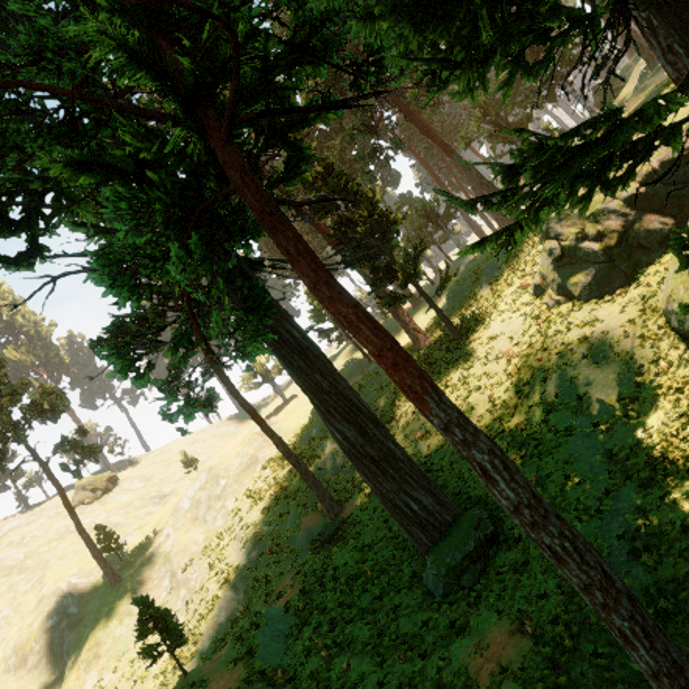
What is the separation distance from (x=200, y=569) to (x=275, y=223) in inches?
1224

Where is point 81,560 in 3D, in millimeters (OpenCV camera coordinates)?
(-23603, 19495, 47840)

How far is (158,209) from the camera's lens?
10.4 m

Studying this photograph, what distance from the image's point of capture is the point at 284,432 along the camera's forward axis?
4261cm

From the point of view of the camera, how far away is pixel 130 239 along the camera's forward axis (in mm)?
10226

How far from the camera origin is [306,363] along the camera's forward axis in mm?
17066

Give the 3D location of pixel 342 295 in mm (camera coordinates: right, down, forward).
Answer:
(-6, -949, 9456)

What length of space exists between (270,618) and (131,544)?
3151cm

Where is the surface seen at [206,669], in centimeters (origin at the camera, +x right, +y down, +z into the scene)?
(-532, 1275, 2055)

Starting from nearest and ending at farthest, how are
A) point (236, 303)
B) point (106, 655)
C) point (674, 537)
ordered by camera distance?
point (674, 537), point (236, 303), point (106, 655)

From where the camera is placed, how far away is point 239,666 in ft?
62.4

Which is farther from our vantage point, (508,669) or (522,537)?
(522,537)

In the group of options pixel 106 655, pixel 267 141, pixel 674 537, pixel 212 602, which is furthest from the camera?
pixel 106 655

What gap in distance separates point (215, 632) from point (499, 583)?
18.2 meters

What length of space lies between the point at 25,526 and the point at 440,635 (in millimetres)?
63369

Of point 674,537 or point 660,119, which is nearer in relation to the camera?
point 660,119

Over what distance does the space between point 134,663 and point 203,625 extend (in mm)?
6912

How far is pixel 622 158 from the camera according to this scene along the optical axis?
26.2 ft

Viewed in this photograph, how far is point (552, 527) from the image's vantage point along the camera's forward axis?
27.5 feet

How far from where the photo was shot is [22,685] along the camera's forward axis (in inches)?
1468

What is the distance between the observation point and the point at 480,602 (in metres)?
14.4

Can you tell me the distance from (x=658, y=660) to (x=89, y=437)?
272ft

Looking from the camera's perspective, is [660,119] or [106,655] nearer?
[660,119]
